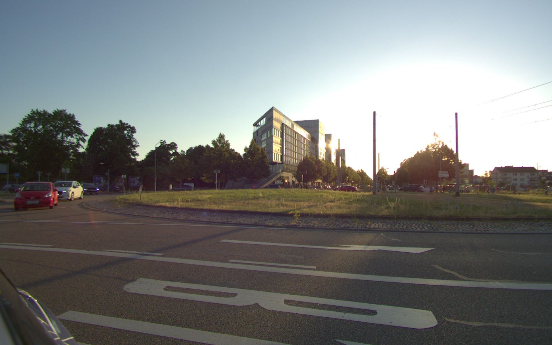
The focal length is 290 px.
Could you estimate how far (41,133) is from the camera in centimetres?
7257

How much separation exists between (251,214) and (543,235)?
9.00 m

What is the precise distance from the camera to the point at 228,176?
6622 centimetres

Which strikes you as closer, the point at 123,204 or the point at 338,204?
the point at 338,204

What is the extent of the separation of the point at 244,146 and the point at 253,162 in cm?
514

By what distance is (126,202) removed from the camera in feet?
57.7

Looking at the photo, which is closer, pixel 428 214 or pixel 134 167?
pixel 428 214

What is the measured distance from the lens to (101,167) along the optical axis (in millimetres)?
65375

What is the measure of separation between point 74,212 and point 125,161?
2178 inches

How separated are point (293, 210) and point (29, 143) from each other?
85.6 metres

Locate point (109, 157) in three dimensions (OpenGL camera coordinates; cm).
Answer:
(-3595, 311, -6374)

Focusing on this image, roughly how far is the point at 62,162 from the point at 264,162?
5354 centimetres

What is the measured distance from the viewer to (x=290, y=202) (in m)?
16.9

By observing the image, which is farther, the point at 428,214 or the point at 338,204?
the point at 338,204

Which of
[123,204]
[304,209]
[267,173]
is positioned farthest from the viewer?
[267,173]

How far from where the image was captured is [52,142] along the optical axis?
70.2m

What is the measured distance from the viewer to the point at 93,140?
216 ft

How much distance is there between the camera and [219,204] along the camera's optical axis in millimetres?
15257

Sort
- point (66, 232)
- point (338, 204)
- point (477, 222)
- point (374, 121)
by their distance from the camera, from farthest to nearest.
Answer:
point (374, 121), point (338, 204), point (477, 222), point (66, 232)

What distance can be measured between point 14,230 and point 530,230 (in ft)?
48.6

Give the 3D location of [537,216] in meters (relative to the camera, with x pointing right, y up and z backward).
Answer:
(9.41, -1.54, -10.17)

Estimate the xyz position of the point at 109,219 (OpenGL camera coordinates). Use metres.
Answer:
(-6.15, -1.76, -10.92)

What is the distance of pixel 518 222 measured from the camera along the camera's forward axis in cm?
936
